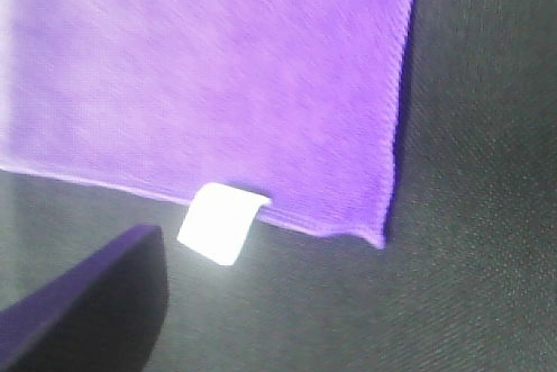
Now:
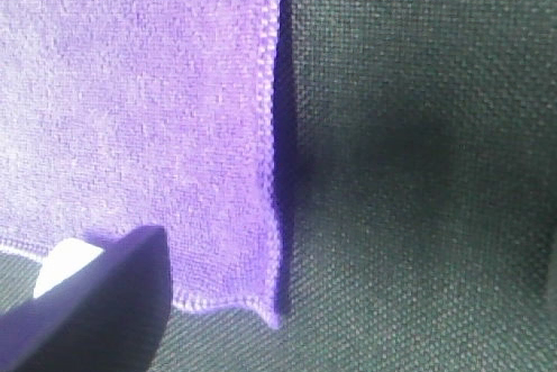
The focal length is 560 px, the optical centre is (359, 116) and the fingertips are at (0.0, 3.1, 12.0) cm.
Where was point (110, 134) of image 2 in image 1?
[264, 104]
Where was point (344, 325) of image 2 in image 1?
[433, 247]
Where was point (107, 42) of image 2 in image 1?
[272, 37]
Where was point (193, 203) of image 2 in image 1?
[326, 155]
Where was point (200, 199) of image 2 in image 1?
[332, 151]
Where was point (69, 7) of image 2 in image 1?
[245, 12]
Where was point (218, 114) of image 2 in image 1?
[355, 88]
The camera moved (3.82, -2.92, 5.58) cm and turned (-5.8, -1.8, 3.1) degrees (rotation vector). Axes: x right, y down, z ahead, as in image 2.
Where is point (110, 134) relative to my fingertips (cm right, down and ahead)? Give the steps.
Same point in image 1: (264, 104)
Lens distortion: small
Corrected for the turn = (264, 104) rotated by (5.8, 1.8, -3.1) degrees = (279, 52)
Parallax in x = 279 - 110 = 169 px
Pixels from centre = 279 - 359 = -80 px
Depth = (focal length * move right - pixels from centre * move ahead) / parallax = (560 * 3.82 - (-80) * 5.58) / 169 = (2139.2 - (-446.4)) / 169 = 2585.6 / 169 = 15.3 cm
Right of the camera = (x - centre x) * depth / focal length = (110 - 359) * 15.3 / 560 = -6.8 cm
Down from the camera = (y - centre y) * depth / focal length = (134 - 116) * 15.3 / 560 = 0.5 cm
Offset = (right, down, depth) - fingertips = (-6.8, 0.5, 15.3) - (0.0, 3.1, 12.0) = (-6.8, -2.6, 3.3) cm
If I closed now, would that point be between the fingertips? no
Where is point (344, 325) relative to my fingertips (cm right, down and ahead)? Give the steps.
Same point in image 1: (433, 247)
Lens distortion: small
Corrected for the turn = (433, 247) rotated by (5.8, 1.8, -3.1) degrees = (455, 184)
Parallax in y = 184 - 325 = -141 px
Pixels from centre = 184 - 116 = 68 px
Depth = (focal length * move down - pixels from centre * move ahead) / parallax = (560 * (-2.92) - 68 * 5.58) / (-141) = (-1635.2 - 379.44) / (-141) = -2014.64 / (-141) = 14.3 cm
Right of the camera = (x - centre x) * depth / focal length = (344 - 359) * 14.3 / 560 = -0.4 cm
Down from the camera = (y - centre y) * depth / focal length = (325 - 116) * 14.3 / 560 = 5.3 cm
Offset = (right, down, depth) - fingertips = (-0.4, 5.3, 14.3) - (0.0, 3.1, 12.0) = (-0.4, 2.2, 2.3) cm
If I closed now, would that point be between the fingertips? no
